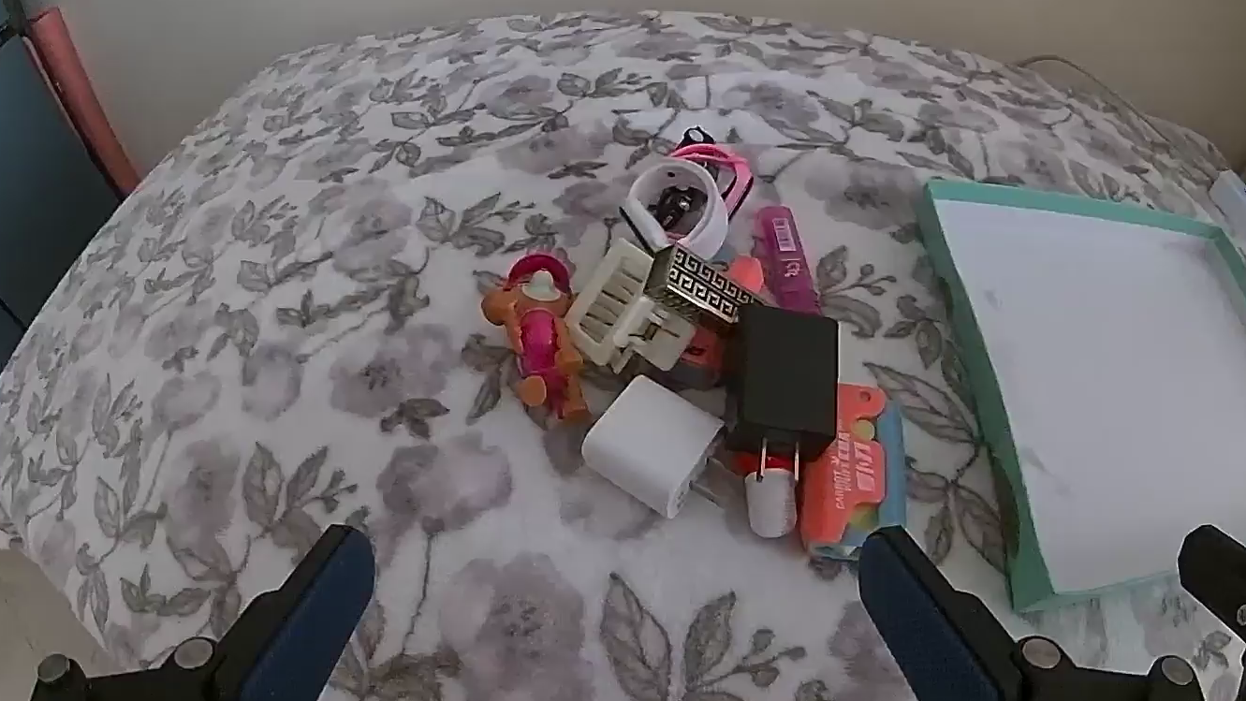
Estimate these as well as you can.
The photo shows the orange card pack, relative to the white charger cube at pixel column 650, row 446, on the right.
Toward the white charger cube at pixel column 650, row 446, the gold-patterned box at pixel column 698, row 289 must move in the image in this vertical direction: down.
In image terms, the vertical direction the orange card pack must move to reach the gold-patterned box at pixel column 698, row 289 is up.
